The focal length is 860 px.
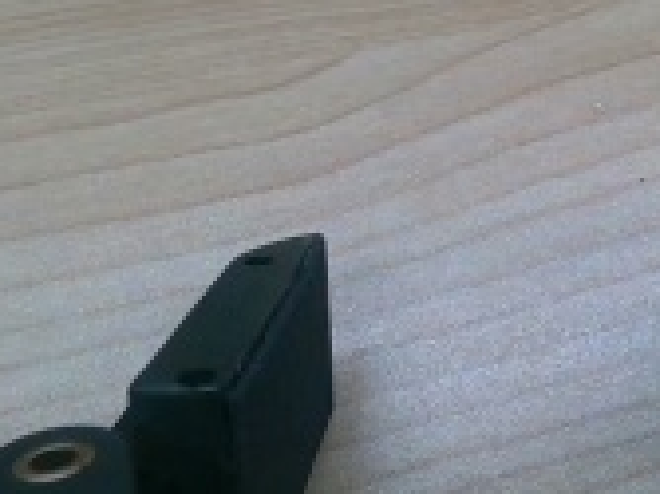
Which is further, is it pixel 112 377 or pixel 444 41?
pixel 444 41

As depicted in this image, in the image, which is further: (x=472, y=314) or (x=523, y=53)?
(x=523, y=53)

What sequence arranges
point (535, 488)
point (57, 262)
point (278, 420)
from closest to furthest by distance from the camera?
point (278, 420)
point (535, 488)
point (57, 262)

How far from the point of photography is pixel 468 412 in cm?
10.6

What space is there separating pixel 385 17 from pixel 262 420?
89 millimetres

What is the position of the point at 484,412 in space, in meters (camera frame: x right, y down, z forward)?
(0.019, 0.021, 0.106)

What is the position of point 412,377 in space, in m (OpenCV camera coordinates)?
(0.011, 0.017, 0.110)

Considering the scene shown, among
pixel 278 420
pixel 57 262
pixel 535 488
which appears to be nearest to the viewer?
pixel 278 420

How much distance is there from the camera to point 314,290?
0.295 feet

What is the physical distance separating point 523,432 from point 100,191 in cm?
7.1

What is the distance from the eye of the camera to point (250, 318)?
0.078m

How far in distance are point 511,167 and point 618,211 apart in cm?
1.7

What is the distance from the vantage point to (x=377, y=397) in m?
0.109

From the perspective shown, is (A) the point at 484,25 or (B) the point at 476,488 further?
(A) the point at 484,25

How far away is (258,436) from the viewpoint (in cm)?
7.2

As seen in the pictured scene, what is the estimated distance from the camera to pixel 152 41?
0.147 m

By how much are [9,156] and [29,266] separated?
21mm

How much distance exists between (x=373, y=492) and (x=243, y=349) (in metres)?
0.039

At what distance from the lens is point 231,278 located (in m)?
0.086

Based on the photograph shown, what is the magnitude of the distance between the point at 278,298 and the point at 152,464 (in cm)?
1.9

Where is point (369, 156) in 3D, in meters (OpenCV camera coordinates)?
(0.006, -0.014, 0.129)

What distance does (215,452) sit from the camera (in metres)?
0.068

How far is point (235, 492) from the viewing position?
6.8 cm
